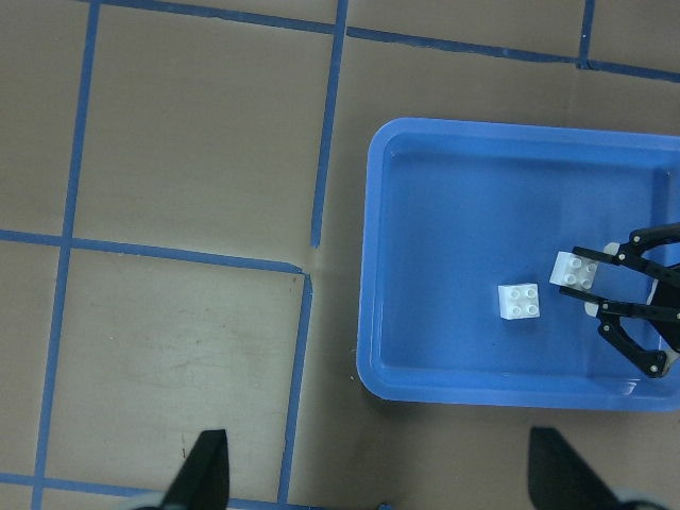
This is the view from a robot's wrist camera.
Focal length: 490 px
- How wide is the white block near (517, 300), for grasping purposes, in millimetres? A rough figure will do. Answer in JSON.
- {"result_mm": 37}
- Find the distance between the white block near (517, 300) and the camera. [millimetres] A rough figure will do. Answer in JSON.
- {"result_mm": 473}
